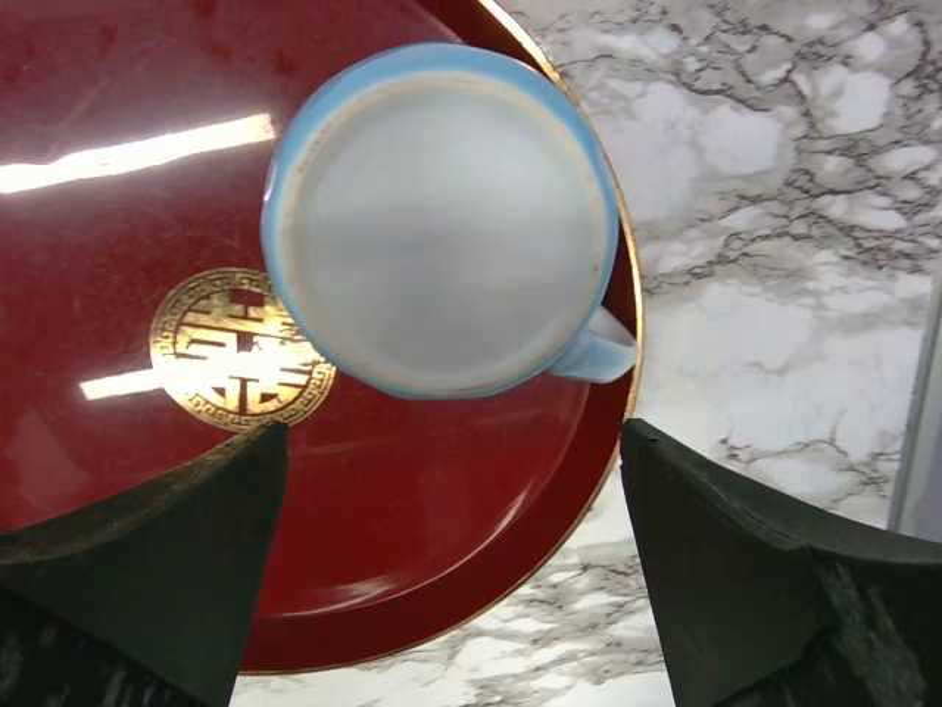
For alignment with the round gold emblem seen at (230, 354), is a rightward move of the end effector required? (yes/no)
No.
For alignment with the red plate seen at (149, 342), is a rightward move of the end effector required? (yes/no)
No.
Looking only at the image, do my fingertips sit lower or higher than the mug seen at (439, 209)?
Lower.
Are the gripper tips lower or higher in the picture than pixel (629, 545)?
Higher.
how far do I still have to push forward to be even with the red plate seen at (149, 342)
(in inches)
2.6 in.
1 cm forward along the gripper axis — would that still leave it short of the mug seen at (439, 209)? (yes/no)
Yes.
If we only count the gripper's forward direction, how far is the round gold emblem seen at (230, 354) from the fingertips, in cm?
6.6 cm.
